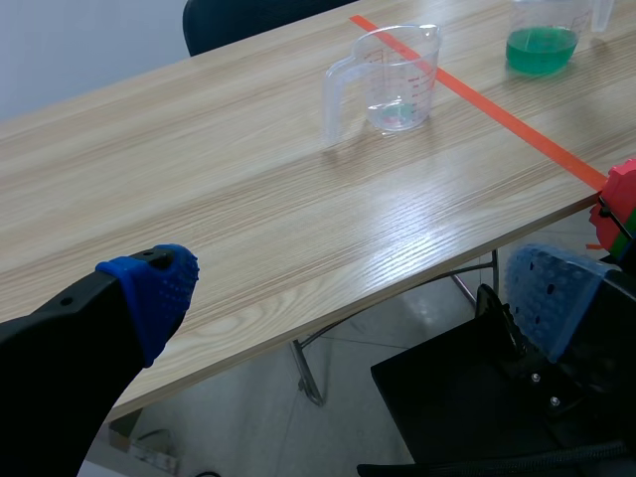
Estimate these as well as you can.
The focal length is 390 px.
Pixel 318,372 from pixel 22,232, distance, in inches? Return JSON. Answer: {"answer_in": 30.5}
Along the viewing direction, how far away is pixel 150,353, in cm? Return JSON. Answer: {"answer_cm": 9.5}
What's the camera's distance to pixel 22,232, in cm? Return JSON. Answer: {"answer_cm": 43.8}
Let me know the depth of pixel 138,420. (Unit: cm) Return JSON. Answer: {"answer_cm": 104.6}
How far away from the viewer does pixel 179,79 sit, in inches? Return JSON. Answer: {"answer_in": 24.9}
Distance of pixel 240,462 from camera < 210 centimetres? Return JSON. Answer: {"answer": true}
